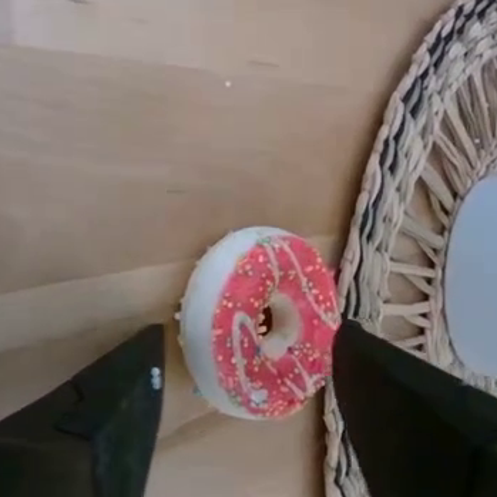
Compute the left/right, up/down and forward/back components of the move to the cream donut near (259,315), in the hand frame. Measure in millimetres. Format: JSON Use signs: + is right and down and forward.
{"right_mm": 6, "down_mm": -6, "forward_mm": 2}
